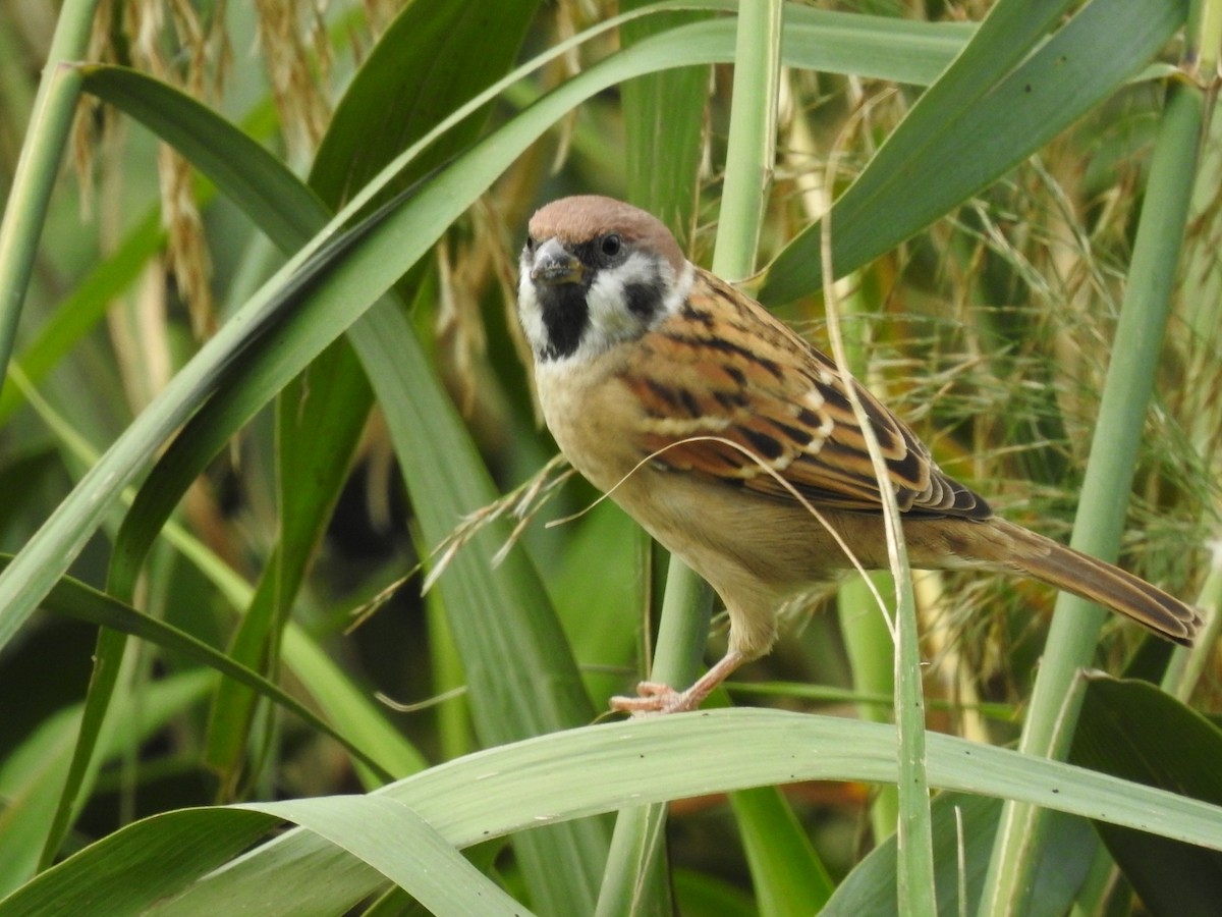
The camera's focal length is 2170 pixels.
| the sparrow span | 130 mm. |
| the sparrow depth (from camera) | 373 mm. |
